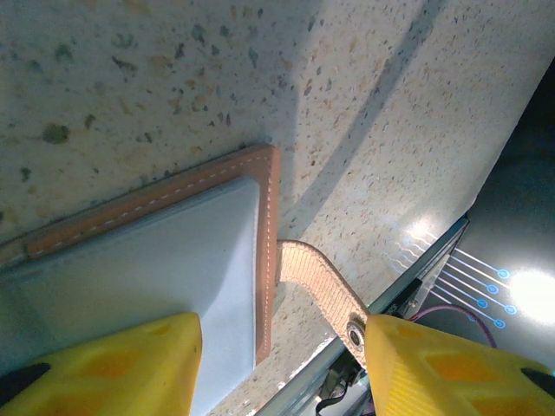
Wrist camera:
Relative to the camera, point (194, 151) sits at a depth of 2.9 in.
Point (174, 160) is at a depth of 2.8 in.
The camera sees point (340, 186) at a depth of 5.5 in.
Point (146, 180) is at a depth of 2.7 in.
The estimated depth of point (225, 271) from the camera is 3.6 in.
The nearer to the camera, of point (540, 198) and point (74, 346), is point (74, 346).
